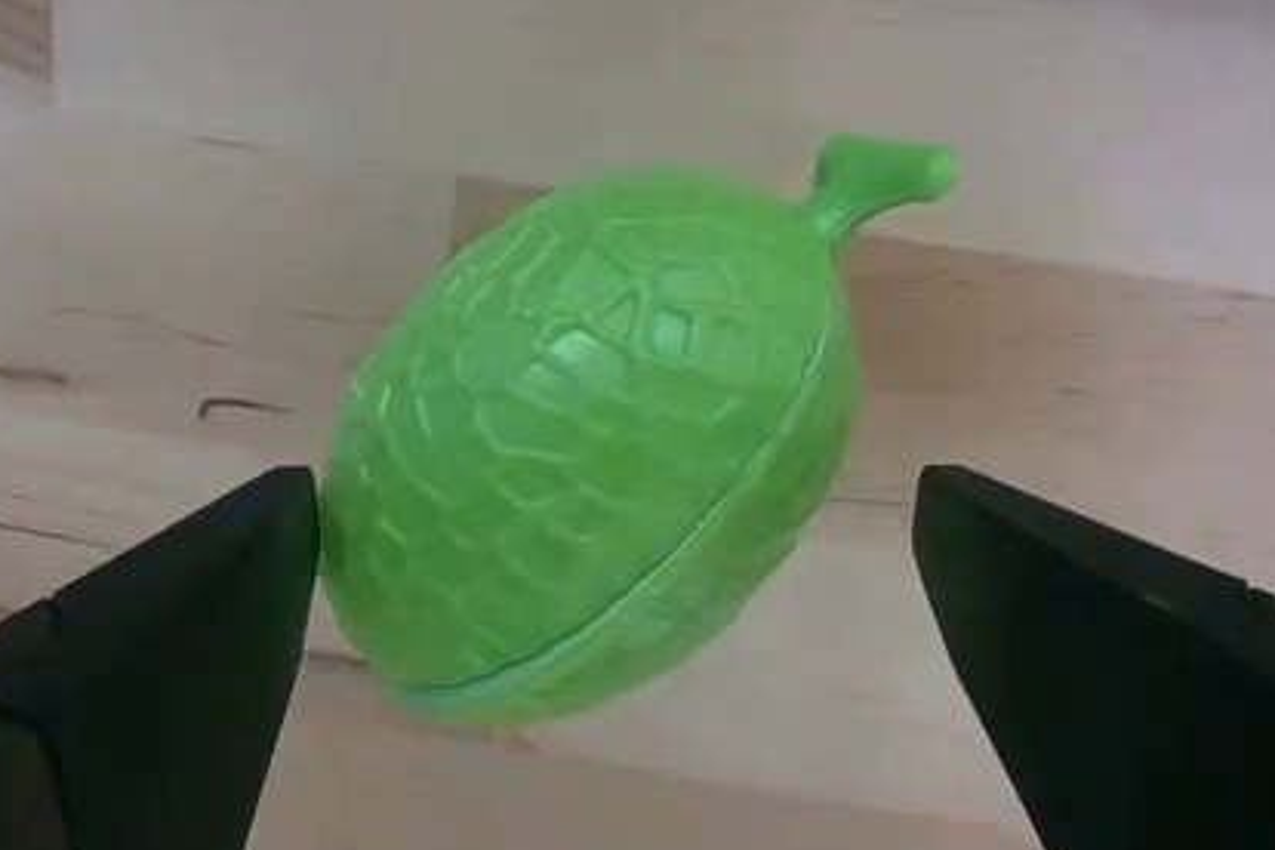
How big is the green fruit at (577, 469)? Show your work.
Actual size ≈ 5.9 cm
Endpoints: (479, 717), (695, 174)
Size in the image = √((695 - 479)² + (717 - 174)²) = 584 px
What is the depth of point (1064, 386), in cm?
13.1
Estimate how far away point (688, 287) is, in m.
0.094
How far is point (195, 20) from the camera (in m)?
0.126
